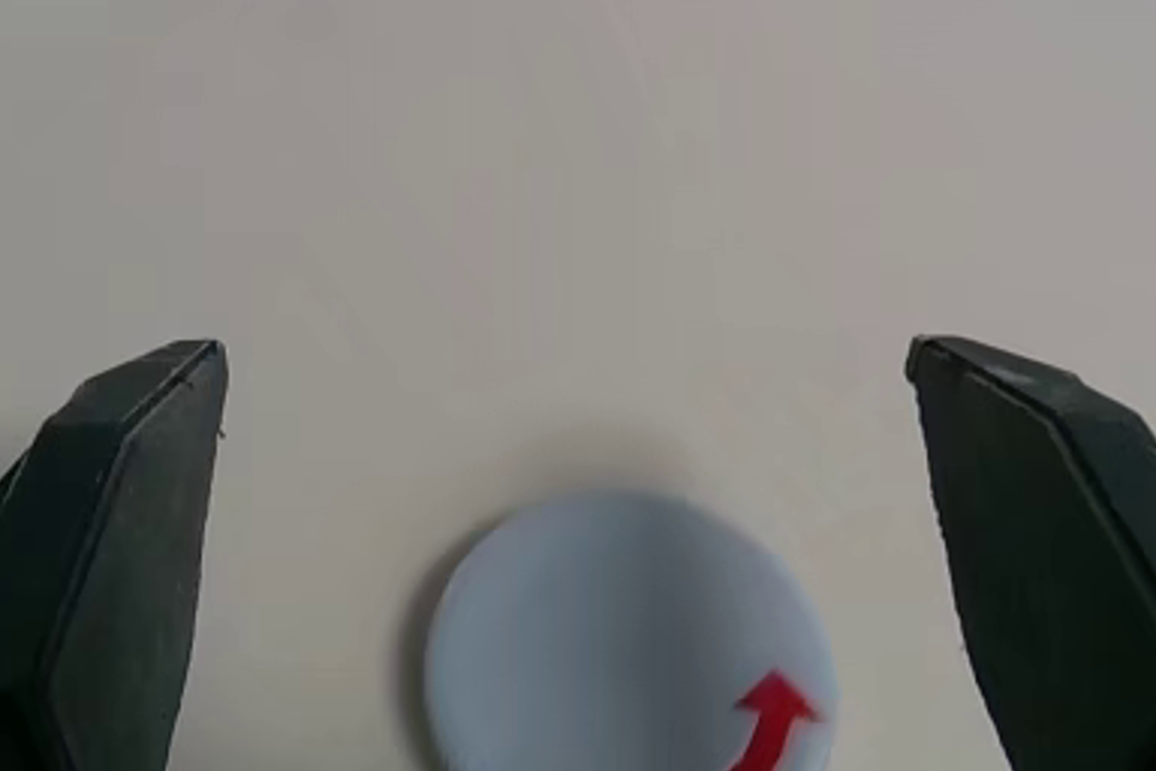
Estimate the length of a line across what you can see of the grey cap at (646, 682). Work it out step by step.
True size ~ 5.3 cm
Endpoints: (422, 682), (835, 682)
Size in pixels = 835 - 422 = 413 px
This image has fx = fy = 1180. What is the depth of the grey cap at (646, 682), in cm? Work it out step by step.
Depth = focal length * true size / size in pixels = 1180 * 5.3 / 413 = 15.1 cm
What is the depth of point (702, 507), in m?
0.17
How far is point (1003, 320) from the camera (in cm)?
18.7
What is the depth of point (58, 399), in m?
0.18
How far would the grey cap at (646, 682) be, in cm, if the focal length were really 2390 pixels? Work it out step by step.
Depth = focal length * true size / size in pixels = 2390 * 5.3 / 413 = 30.7 cm
